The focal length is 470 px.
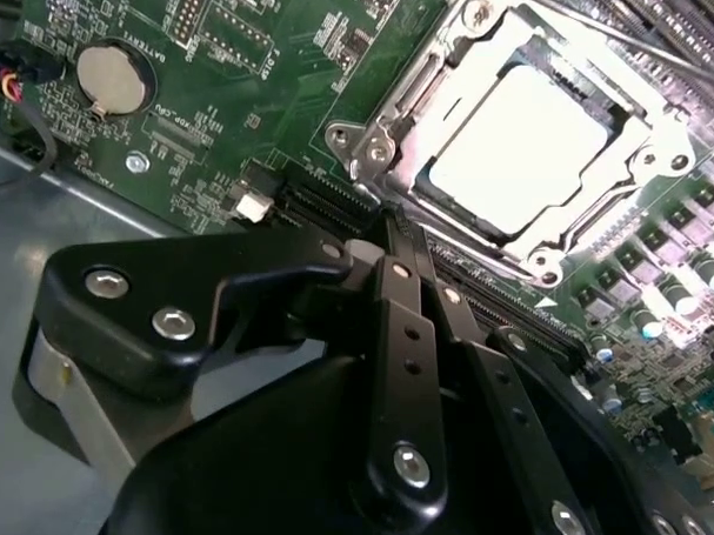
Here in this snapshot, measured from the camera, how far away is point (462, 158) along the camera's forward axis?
0.474 feet

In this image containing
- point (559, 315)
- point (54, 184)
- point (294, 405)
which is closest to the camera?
point (294, 405)

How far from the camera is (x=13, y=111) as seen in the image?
15.2 cm

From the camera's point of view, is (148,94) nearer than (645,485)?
No

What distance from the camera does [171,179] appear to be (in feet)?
0.534

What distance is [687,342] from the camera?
7.53 inches

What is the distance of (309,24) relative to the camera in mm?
133

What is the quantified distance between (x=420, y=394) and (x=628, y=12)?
0.393 feet

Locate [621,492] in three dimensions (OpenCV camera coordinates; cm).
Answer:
(4.8, 4.1, 8.4)

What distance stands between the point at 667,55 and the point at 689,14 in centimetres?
1.0

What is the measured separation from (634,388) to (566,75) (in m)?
0.148

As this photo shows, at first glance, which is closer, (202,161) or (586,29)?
(586,29)

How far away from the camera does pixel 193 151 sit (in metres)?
0.157

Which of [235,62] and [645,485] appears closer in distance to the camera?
[645,485]

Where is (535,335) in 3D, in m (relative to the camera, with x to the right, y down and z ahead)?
(0.073, 0.028, 0.190)

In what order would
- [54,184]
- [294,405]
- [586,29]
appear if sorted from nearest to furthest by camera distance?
[294,405], [586,29], [54,184]

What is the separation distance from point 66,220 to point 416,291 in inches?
4.92

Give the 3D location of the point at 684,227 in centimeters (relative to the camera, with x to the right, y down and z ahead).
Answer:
(11.1, -1.4, 15.6)

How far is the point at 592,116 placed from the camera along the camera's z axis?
13.5 centimetres

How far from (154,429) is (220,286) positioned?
0.029 metres

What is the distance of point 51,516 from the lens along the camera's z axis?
24.8 centimetres

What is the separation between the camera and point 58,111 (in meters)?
0.152

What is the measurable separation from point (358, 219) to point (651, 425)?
7.02 inches
